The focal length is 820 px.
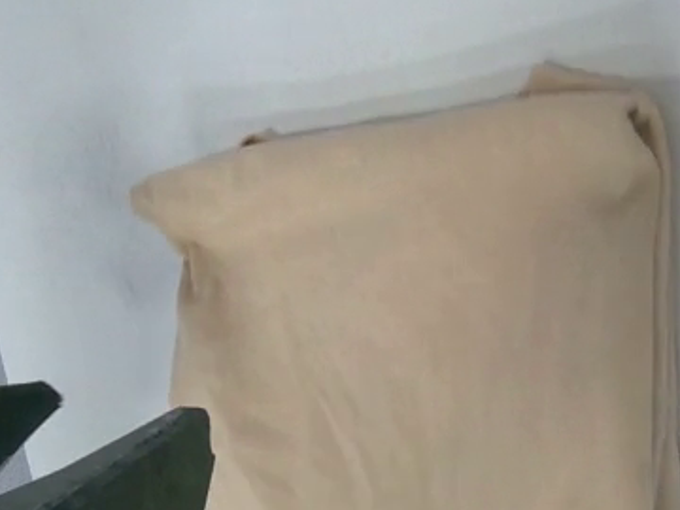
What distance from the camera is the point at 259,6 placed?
0.358 metres

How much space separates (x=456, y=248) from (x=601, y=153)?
69mm

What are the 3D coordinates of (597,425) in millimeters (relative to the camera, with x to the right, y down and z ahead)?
(86, 57, 258)

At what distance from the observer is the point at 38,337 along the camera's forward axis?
0.624 meters

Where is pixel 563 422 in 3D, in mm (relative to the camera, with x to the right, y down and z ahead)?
(77, 58, 269)

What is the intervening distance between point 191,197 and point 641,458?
0.241 metres

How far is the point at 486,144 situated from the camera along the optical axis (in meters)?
0.276

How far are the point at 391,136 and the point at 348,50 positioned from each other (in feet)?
0.131

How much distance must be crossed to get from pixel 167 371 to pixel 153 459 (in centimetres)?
36.2

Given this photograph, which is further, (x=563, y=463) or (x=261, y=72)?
(x=261, y=72)

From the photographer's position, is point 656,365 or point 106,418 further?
point 106,418

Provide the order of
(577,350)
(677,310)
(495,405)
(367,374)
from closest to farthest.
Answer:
(677,310) → (577,350) → (495,405) → (367,374)

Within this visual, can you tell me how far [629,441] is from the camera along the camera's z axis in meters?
0.250

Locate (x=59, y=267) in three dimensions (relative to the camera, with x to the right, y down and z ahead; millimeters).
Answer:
(-184, 10, 569)

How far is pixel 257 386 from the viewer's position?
40.1cm

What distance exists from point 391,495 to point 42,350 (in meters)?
0.371

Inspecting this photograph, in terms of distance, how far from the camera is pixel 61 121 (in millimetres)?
523

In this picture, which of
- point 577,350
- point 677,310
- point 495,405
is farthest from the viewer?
point 495,405

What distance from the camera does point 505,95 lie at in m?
0.268

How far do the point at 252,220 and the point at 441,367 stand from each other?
0.121m

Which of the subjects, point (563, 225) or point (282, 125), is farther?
point (282, 125)

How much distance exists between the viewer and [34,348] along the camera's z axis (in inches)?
24.89

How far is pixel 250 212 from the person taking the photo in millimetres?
379
